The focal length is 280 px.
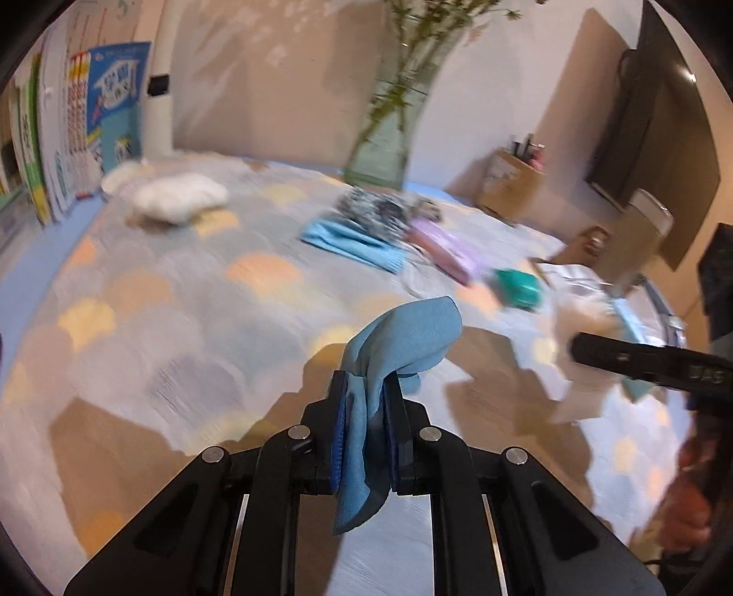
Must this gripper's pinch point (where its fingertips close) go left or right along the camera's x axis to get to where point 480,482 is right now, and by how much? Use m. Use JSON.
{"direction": "right", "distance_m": 0.031}

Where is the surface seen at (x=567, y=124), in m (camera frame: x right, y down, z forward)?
(0.414, -0.367, 0.366)

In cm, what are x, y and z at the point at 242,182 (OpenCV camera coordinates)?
(-14.6, -14.9, 29.4)

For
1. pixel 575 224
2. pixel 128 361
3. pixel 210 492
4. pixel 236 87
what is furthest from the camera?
pixel 575 224

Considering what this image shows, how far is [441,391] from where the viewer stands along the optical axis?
0.577 ft

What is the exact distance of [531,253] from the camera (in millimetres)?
379

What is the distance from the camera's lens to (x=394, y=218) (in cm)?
24.7

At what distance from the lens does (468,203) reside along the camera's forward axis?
471 mm

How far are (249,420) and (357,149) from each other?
0.36 m

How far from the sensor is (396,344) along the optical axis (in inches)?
4.56

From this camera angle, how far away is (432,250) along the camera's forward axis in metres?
0.27

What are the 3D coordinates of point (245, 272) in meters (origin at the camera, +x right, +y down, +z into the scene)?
(-0.090, -0.026, 0.201)

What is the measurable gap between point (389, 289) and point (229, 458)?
0.19m

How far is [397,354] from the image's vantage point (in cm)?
11.3

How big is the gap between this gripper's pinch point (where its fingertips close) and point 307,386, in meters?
0.04

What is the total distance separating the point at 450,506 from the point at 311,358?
5.16 inches

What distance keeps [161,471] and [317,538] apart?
3.26 inches

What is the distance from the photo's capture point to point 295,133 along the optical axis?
370 millimetres

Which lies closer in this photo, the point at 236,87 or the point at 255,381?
the point at 255,381

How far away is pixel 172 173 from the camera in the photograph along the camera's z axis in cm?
25.0

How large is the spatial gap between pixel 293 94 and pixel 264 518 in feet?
1.51

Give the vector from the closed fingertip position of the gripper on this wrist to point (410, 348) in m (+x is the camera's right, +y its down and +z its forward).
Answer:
(0.020, -0.017, -0.014)

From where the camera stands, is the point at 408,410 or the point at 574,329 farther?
the point at 574,329

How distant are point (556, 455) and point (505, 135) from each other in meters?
0.50

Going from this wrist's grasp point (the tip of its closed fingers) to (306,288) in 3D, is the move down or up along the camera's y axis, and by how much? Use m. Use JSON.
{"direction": "up", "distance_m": 0.048}

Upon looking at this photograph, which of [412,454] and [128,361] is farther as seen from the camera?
[128,361]

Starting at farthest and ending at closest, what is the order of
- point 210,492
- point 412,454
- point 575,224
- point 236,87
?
point 575,224 > point 236,87 > point 412,454 > point 210,492
